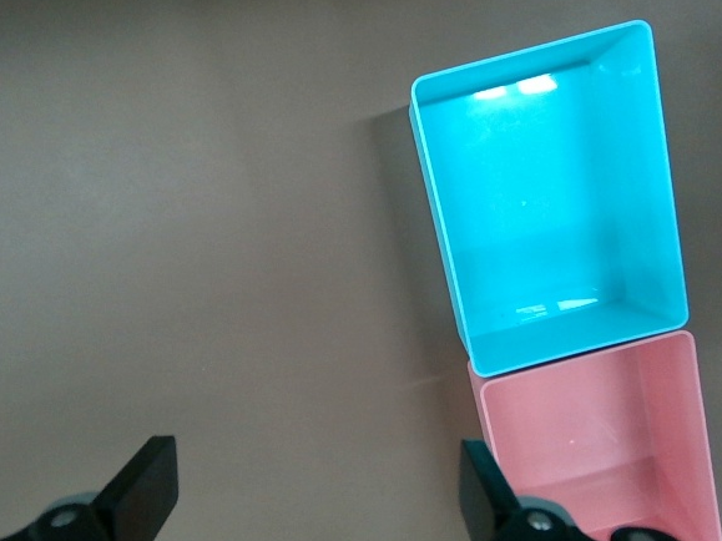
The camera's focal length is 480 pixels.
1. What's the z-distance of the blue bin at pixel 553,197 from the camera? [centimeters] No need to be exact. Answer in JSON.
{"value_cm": 59}
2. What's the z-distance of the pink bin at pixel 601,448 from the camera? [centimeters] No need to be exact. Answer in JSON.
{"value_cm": 65}
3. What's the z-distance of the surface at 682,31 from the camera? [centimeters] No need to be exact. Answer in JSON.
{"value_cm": 57}
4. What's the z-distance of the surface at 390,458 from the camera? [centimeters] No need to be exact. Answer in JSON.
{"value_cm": 64}
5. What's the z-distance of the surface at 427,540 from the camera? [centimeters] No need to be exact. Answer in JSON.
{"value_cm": 67}
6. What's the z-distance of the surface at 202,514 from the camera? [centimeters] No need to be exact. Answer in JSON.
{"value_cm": 65}
